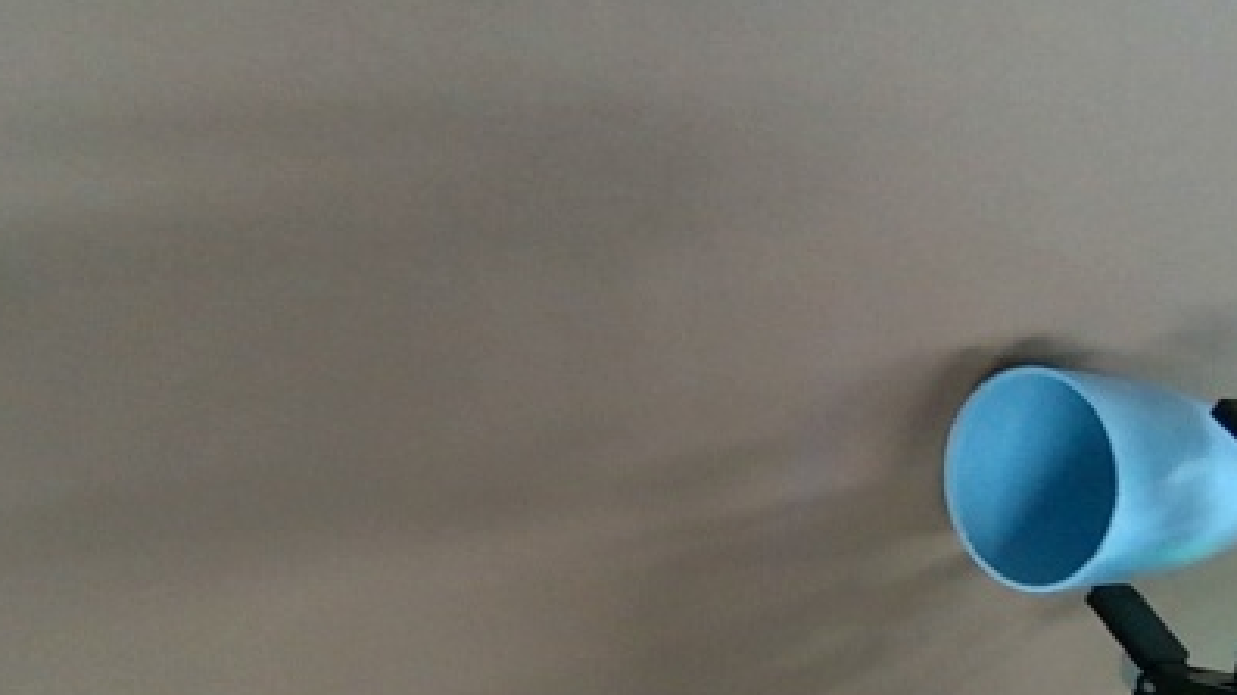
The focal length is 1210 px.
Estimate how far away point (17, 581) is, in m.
0.32
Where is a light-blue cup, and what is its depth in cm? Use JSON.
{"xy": [1085, 478], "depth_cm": 46.1}
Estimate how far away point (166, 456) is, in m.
0.32
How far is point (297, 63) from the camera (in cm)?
29.0
